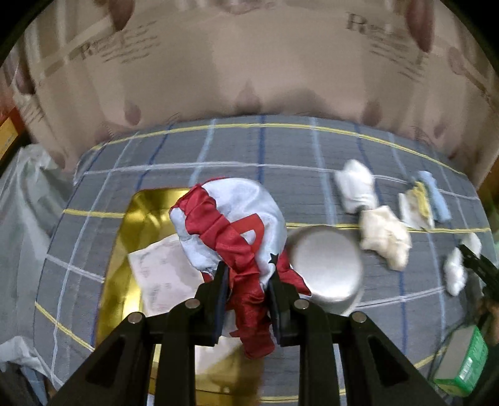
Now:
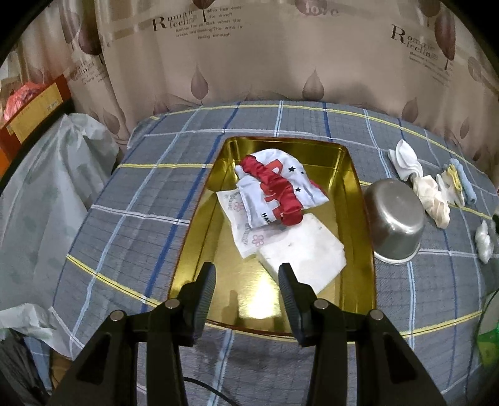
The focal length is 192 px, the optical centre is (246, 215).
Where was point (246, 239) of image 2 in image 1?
[153, 307]
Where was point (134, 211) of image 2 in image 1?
[75, 266]
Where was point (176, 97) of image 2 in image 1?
[114, 124]
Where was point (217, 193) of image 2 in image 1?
[130, 254]
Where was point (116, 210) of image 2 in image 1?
[62, 263]
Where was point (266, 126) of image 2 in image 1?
[191, 156]
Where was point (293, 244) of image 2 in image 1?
hidden
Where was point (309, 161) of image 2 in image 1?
hidden
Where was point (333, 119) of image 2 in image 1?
[270, 137]
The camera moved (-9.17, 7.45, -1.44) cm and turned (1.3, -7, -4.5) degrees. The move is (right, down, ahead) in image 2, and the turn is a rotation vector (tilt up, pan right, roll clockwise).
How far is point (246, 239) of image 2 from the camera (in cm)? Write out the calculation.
In image 1: (153, 307)
Lens distortion: too large to triangulate
Estimated depth ≈ 20.8 cm
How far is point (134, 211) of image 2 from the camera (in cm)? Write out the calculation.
In image 1: (75, 266)
Lens distortion: too large to triangulate
Estimated depth ≈ 26.4 cm
